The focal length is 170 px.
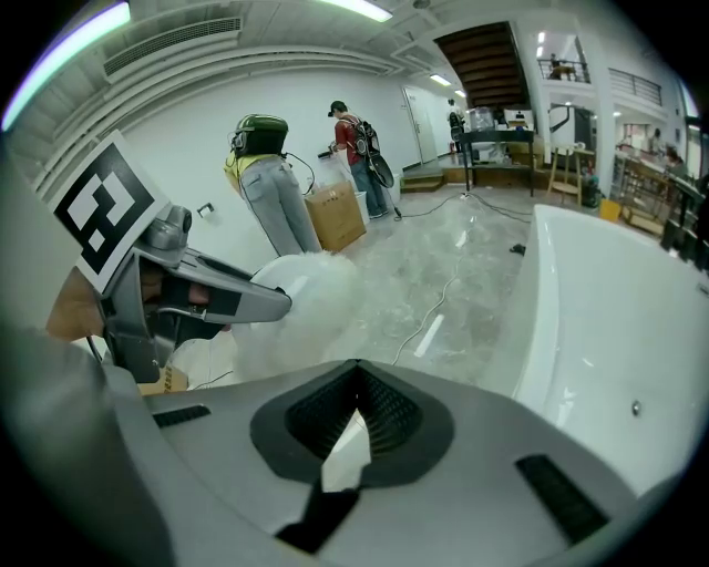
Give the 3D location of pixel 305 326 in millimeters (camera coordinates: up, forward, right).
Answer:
(-43, 150, -48)

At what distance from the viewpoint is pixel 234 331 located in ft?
0.46

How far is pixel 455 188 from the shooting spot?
90.15 inches

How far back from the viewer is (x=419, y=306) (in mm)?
909

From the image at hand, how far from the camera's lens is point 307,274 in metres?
0.16

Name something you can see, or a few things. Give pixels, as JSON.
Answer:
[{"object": "bathtub", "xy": [598, 311]}]

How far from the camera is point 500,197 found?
1645 millimetres

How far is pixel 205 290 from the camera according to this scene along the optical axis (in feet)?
0.30

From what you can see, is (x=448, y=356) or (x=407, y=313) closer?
(x=448, y=356)

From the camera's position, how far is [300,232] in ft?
3.75

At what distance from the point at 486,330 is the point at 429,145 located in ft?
16.35

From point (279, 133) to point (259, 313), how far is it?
1.34 metres

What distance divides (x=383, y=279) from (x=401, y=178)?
2777mm

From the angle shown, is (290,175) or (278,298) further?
(290,175)

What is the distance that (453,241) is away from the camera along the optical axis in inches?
49.45

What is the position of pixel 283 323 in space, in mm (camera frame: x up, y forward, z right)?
(-39, 141, -66)

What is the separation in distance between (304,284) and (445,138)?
6.45m

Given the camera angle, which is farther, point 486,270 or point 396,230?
point 396,230
